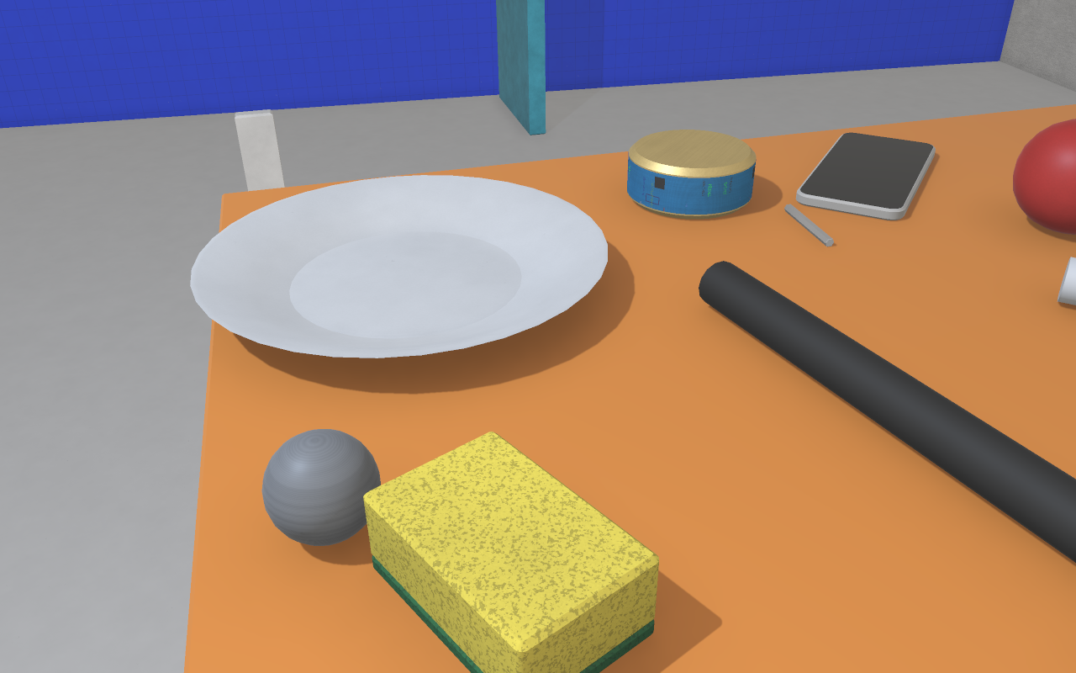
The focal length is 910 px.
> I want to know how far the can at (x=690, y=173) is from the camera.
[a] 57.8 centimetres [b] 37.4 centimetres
[a] 57.8 centimetres
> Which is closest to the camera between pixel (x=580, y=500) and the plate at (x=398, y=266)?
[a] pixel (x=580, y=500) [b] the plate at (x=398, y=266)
[a] pixel (x=580, y=500)
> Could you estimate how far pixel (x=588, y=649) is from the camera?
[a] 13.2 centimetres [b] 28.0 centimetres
[b] 28.0 centimetres
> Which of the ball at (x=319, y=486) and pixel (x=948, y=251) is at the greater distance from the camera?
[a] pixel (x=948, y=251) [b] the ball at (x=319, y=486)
[a] pixel (x=948, y=251)
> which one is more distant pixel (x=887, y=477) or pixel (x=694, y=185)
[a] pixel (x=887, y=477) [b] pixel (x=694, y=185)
[b] pixel (x=694, y=185)
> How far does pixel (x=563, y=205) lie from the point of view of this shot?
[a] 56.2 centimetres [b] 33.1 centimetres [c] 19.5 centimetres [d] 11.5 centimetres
[a] 56.2 centimetres
